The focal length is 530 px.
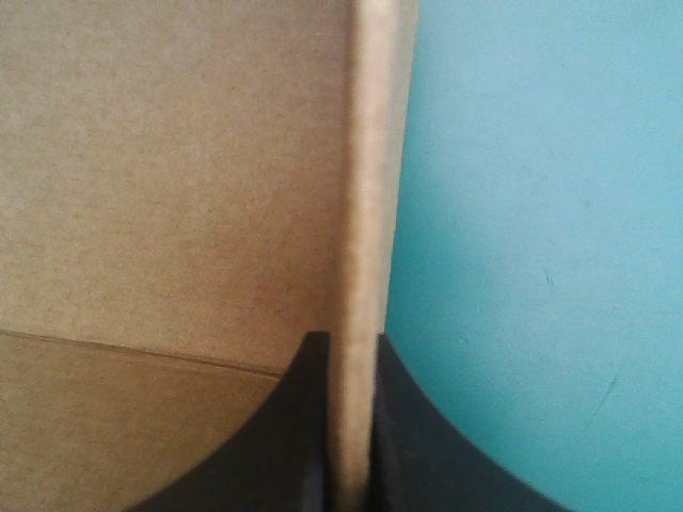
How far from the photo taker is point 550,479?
0.802ft

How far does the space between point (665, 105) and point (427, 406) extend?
0.680ft

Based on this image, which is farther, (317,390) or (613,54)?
(613,54)

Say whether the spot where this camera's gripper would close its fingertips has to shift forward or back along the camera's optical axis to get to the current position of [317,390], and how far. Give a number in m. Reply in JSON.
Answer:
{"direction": "back", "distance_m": 0.031}

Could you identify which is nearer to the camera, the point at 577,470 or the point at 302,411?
the point at 302,411

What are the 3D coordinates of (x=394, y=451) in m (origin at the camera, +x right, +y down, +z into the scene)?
(0.007, 0.031, 0.074)

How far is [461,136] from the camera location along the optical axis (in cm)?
24.2

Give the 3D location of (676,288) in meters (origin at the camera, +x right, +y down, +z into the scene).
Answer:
(0.146, 0.025, 0.232)

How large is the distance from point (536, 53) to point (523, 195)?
2.48 inches

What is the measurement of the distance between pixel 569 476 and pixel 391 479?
0.711 feet

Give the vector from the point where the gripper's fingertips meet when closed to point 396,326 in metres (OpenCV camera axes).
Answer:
(0.025, 0.013, 0.129)

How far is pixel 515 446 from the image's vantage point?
0.807 feet

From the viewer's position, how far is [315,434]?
78 mm

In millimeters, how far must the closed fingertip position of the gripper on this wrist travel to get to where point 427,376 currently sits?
139

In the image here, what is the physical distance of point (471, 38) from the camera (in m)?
0.239

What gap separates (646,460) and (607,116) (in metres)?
0.154

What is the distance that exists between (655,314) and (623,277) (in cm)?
2.1

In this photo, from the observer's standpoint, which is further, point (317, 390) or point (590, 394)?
point (590, 394)

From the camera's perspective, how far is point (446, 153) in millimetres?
243

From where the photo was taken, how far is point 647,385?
0.236 m

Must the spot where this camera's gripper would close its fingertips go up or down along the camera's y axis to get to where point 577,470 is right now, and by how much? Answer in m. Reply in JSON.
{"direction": "down", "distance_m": 0.077}

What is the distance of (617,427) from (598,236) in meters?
0.086

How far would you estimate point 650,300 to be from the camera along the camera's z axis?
234 mm

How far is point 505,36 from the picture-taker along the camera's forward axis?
0.237 m

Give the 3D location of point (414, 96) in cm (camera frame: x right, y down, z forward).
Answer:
(3.4, -6.2, 24.4)
